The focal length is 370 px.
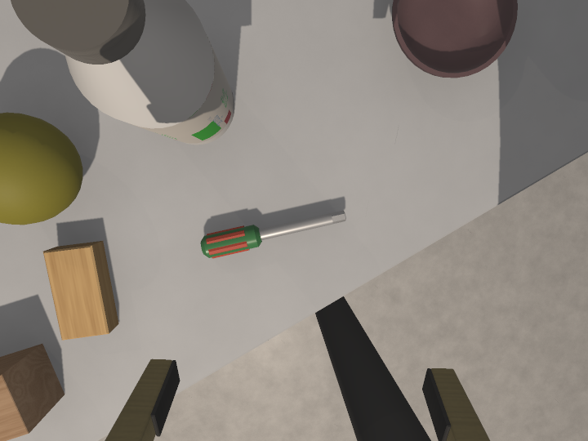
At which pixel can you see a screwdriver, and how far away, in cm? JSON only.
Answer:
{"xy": [256, 234], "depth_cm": 25.6}

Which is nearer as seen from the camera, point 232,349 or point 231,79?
point 231,79

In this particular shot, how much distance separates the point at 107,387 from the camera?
0.280m

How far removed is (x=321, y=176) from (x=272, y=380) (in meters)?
1.148

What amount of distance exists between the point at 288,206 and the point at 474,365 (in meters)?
1.323

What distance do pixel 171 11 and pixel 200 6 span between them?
0.145 m

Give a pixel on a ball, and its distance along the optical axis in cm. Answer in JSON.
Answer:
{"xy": [35, 170], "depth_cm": 20.2}

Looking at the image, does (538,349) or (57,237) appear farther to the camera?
(538,349)

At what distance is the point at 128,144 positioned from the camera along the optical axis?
259 mm

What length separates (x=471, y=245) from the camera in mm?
1246

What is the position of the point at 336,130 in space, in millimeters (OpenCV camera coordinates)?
(30, -65, 267)

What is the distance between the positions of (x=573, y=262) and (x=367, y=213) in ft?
4.478

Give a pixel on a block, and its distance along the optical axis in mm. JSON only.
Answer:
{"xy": [82, 290], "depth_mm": 250}

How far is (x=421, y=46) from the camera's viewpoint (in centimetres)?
26.0

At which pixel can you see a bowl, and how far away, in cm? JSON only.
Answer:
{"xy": [453, 33], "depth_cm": 26.0}

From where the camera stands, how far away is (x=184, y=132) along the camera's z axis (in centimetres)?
19.0

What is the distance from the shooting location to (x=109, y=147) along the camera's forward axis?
0.258 metres

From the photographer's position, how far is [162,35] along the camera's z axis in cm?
12.1

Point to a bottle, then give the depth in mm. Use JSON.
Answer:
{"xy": [145, 66], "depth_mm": 122}

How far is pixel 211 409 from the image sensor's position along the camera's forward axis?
1.258 meters

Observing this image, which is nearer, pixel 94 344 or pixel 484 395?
pixel 94 344

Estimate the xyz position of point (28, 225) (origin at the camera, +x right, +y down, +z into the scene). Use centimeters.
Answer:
(-18.8, 0.4, 26.1)
